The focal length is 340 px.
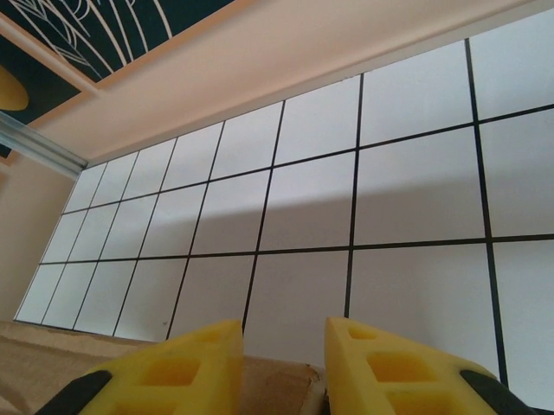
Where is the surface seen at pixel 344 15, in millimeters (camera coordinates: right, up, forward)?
(70, 202, 350)

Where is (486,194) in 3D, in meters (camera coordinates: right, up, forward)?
(0.151, 0.012, 0.244)

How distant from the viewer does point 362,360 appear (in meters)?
0.07

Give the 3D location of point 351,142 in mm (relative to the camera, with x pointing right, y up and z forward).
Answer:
(73, 67, 335)

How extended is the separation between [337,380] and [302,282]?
0.731 feet

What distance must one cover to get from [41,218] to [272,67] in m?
0.57

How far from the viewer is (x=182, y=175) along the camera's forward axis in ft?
1.57

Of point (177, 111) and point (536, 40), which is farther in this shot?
point (177, 111)

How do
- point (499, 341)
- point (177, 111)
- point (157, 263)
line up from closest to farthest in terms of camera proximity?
point (499, 341) → point (157, 263) → point (177, 111)

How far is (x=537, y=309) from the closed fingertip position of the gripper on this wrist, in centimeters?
18.8

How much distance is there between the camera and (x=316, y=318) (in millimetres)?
277

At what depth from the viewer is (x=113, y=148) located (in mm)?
656

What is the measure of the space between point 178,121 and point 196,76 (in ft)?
0.35

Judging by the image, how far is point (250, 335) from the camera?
30.5cm

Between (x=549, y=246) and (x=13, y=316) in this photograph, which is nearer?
(x=549, y=246)

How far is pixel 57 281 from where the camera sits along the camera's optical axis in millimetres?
553

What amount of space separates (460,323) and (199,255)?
267 millimetres

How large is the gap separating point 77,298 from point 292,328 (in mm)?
372

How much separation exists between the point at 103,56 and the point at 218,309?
14.80 inches

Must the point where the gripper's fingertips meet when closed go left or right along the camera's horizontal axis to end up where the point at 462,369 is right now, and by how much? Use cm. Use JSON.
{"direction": "right", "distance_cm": 3.2}

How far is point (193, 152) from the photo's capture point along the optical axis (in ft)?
1.60

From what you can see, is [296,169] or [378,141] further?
[296,169]

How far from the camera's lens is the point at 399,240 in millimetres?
266

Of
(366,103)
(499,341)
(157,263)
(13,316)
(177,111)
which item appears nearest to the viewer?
(499,341)

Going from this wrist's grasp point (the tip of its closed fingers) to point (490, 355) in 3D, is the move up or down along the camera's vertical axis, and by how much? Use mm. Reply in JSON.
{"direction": "down", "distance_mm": 53}

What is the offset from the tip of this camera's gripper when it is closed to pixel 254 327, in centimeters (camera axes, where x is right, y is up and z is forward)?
(-2.2, -7.0, 21.3)

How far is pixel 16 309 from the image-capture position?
0.60m
